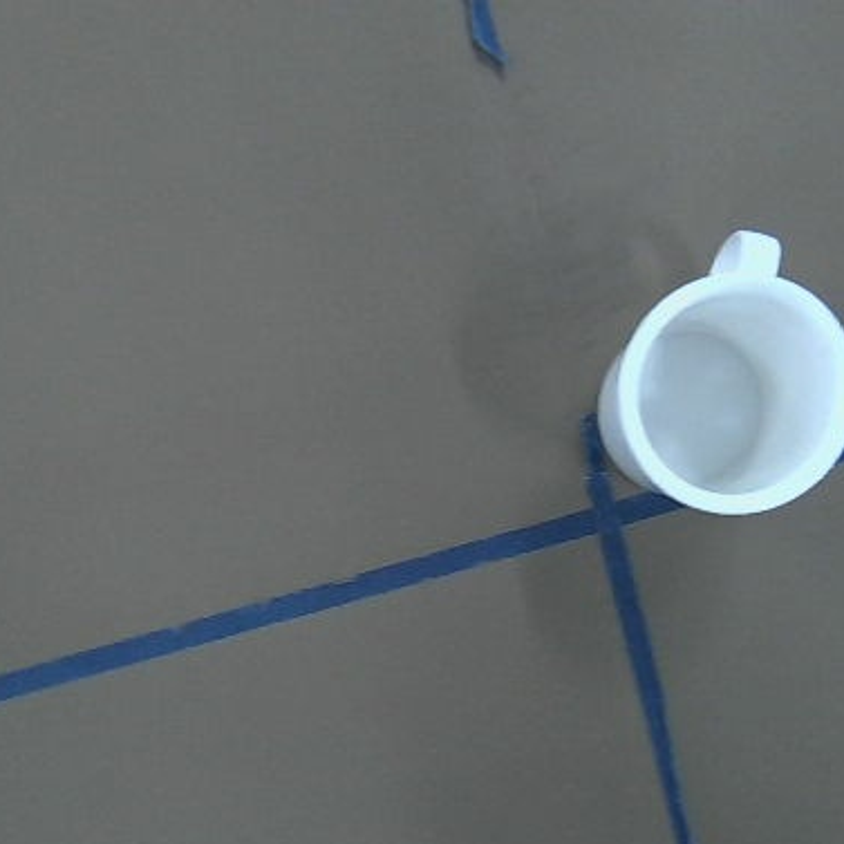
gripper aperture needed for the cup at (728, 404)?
8.0 cm
